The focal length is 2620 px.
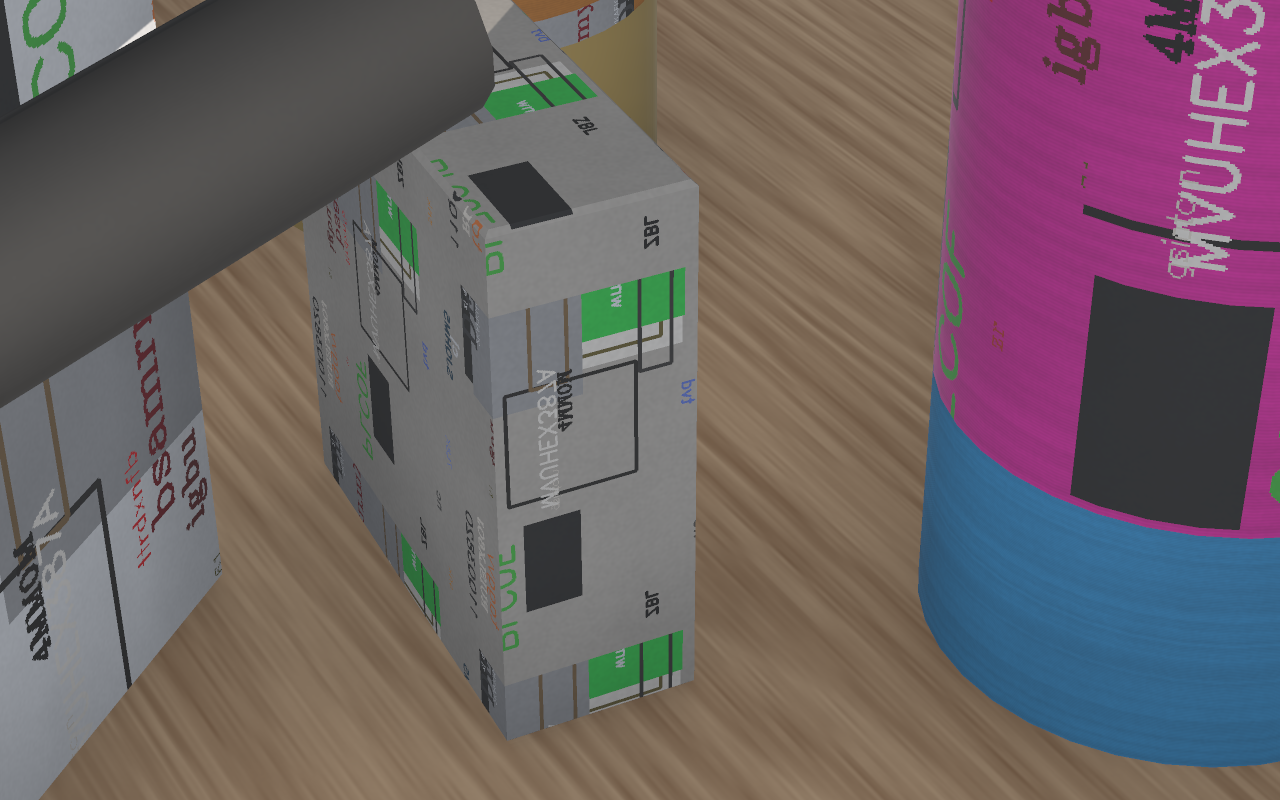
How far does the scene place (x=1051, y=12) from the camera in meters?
0.31

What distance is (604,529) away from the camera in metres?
0.35

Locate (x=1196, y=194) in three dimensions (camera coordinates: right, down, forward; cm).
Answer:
(6.6, -2.5, 31.2)

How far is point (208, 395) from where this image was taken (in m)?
0.44

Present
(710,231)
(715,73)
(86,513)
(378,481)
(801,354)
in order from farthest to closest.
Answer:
(715,73)
(710,231)
(801,354)
(378,481)
(86,513)

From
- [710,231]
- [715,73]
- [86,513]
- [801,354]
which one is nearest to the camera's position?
[86,513]

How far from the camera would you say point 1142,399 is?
1.085 feet

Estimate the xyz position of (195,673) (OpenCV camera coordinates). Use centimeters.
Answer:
(-6.4, 4.0, 37.9)

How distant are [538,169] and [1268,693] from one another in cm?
12.2

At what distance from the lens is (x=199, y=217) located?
9.11 inches

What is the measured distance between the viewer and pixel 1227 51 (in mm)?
301

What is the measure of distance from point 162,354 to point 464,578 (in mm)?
52

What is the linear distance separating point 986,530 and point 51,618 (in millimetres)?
127

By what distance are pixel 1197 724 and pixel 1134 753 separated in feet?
0.03

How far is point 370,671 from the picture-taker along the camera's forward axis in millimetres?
379

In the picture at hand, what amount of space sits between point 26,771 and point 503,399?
0.275 feet

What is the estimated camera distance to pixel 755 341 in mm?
450

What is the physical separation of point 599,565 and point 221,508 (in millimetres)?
82

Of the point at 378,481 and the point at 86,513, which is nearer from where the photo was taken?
the point at 86,513

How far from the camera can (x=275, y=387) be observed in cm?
43.9

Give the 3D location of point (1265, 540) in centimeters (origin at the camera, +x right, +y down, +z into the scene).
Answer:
(8.1, 1.8, 33.9)

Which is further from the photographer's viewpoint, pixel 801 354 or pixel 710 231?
pixel 710 231
